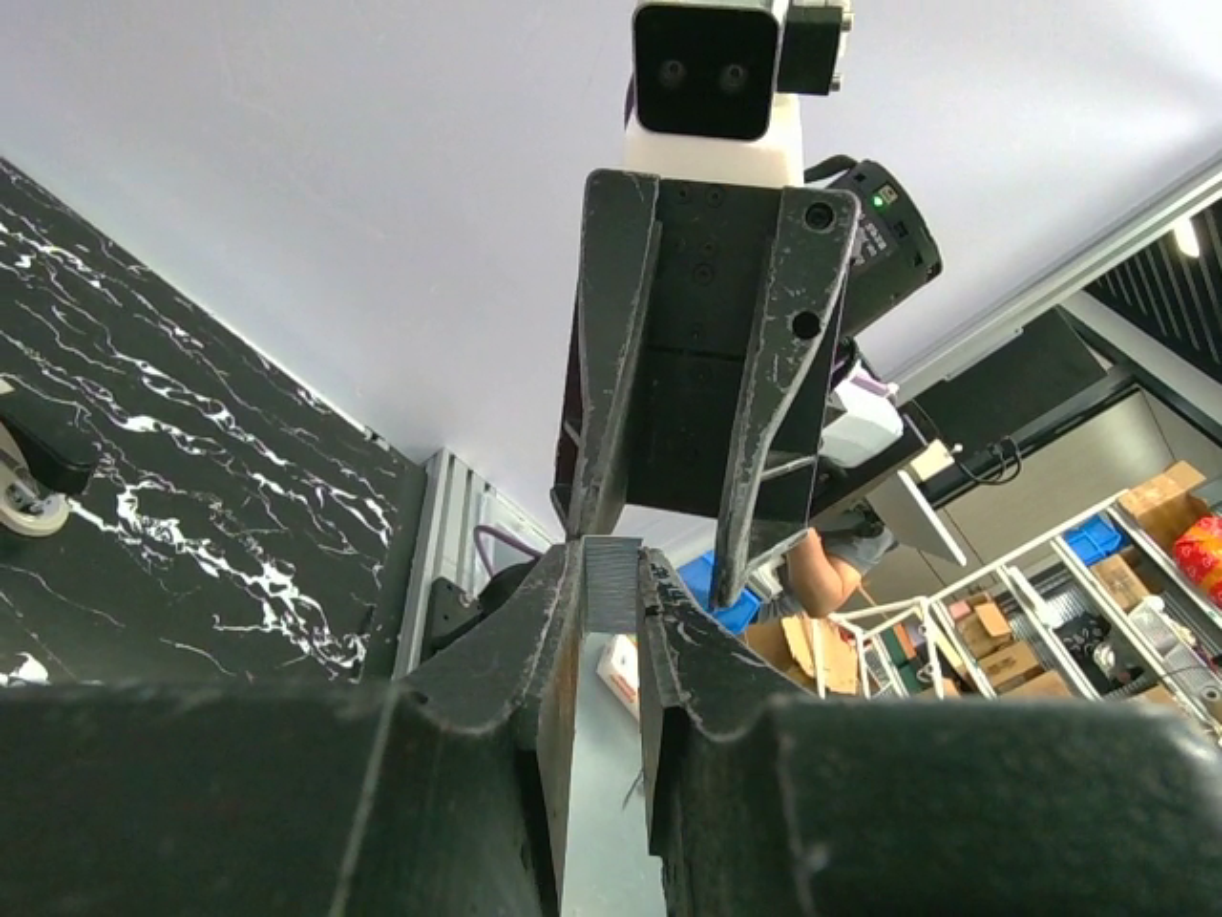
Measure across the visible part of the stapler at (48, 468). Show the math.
Actual size ≈ 7.8 cm
Edge pixels: (48, 405), (48, 533)
Apparent size = 533 − 405 = 128 px
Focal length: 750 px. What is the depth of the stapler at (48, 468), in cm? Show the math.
Distance from the camera = focal length × actual size ÷ apparent size = 750 × 7.8 ÷ 128 = 45.7 cm
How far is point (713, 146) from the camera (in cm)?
23.6
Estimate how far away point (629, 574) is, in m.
0.15
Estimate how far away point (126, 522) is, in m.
0.50
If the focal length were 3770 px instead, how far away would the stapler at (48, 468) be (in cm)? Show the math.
Distance from the camera = focal length × actual size ÷ apparent size = 3770 × 7.8 ÷ 128 = 229.7 cm
